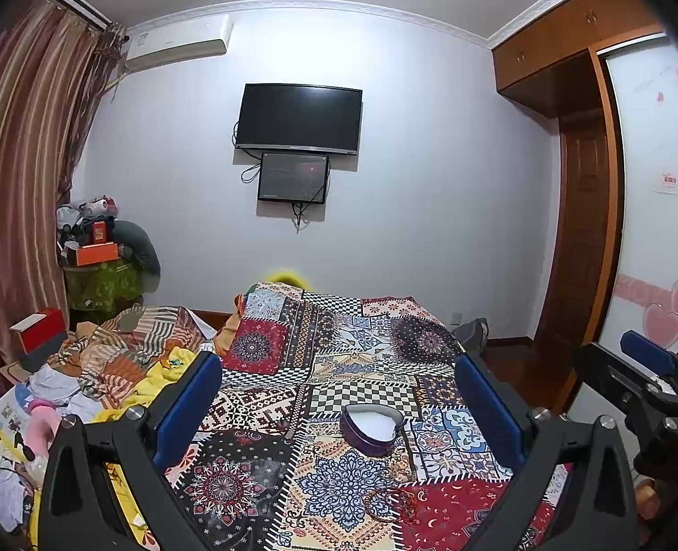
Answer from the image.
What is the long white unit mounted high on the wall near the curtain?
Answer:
It is an air conditioner.
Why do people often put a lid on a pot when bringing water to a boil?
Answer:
A lid traps heat, so the water boils faster.
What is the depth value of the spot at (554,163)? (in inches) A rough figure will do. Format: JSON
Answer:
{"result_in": 66}
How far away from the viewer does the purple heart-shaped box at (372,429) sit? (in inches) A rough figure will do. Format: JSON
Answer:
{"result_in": 15}
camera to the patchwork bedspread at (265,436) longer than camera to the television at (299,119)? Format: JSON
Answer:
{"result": false}
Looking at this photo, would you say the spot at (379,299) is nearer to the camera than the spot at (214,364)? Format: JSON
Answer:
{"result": false}
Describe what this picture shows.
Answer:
A bedroom with a patterned patchwork cover on the bed, a purple box on top of it, screens on the far wall, a cluttered pile of clothes and belongings on the left, and dark gripper jaws with blue pads in the foreground.
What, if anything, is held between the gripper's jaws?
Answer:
The gripper isn't holding anything.
